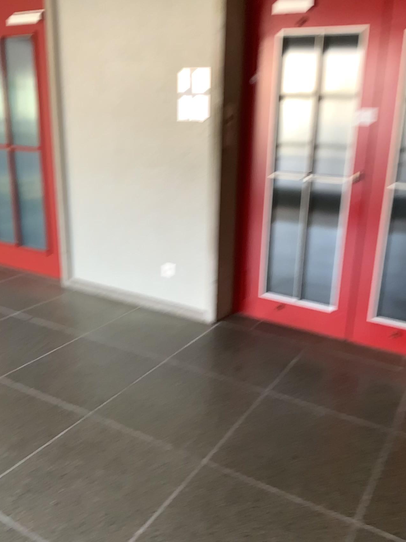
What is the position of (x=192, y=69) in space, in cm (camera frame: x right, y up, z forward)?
(-7, 131, 333)

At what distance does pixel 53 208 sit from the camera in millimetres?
4371

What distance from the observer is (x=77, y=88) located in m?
3.88

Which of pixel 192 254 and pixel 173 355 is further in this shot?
pixel 192 254

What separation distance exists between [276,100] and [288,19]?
481mm

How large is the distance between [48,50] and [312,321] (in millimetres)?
2869

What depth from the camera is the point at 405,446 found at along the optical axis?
2367mm

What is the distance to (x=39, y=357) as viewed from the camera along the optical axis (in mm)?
3110

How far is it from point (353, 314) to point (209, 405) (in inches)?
51.7

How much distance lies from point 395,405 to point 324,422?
17.7 inches

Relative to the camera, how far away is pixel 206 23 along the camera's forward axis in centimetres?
322

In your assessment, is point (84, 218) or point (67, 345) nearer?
point (67, 345)

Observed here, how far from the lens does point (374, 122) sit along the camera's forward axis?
3060 mm

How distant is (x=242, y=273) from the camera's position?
3.78 meters

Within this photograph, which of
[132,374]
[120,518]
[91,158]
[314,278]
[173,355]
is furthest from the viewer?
[91,158]

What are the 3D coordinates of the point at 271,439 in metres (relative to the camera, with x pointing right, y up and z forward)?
(0.32, -0.79, 2.41)

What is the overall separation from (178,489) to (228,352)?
1.25 meters

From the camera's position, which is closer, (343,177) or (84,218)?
(343,177)

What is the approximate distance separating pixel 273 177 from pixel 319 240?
0.53m

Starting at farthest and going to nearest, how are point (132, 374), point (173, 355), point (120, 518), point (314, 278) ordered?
point (314, 278) → point (173, 355) → point (132, 374) → point (120, 518)

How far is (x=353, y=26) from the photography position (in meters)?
2.99

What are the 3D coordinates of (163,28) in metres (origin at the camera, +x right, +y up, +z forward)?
(-0.26, 1.59, 3.38)

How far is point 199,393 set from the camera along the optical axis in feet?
9.09
